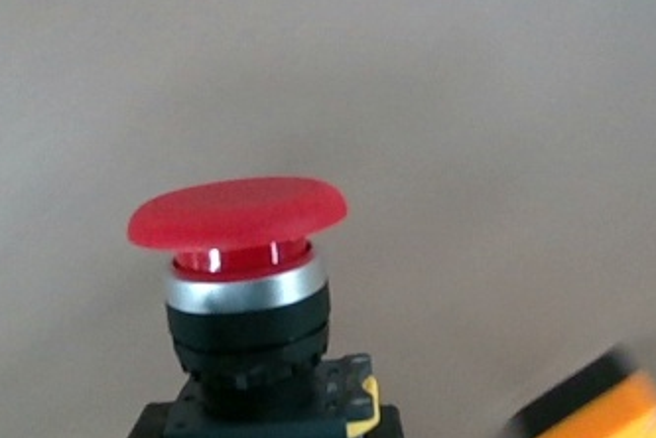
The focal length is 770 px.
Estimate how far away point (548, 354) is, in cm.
42.8
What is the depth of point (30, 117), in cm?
40.8
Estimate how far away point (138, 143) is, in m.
0.408
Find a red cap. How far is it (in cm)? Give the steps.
Pixel: (239, 229)
Edge pixels: (131, 240), (339, 219)
Size in the image = √((339 − 131)² + (240 − 219)²) = 209 px
Real size ≈ 3.8 cm
Distance = focal length × real size ÷ size in the image = 770 × 3.8 ÷ 209 = 14.0 cm
